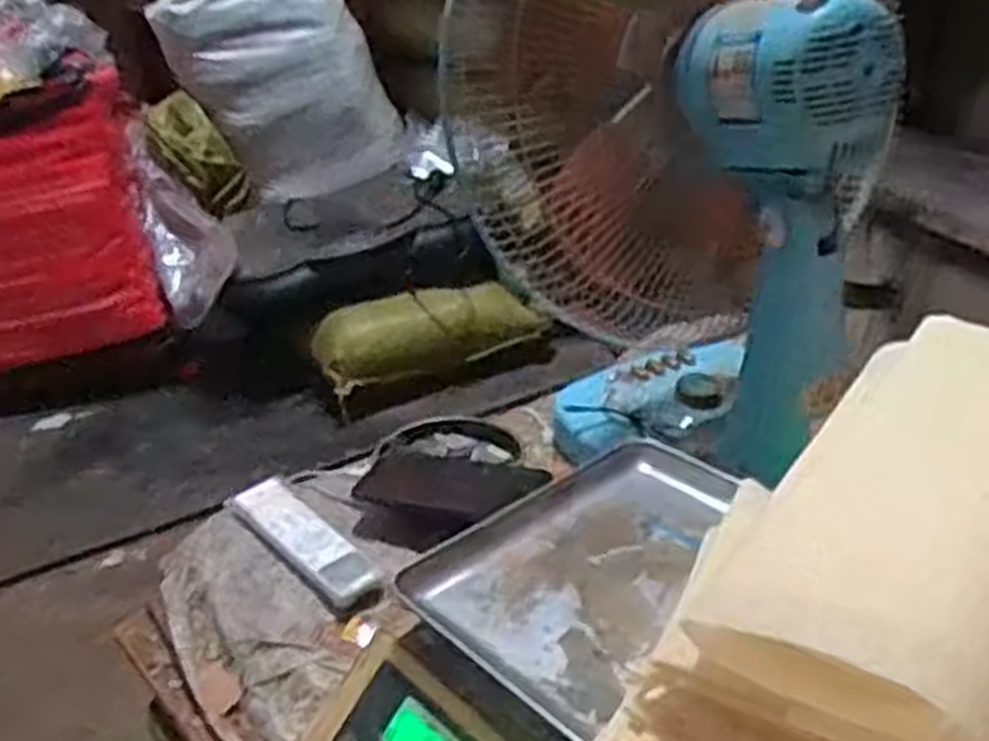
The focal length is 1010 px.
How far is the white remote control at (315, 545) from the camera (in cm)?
83.2
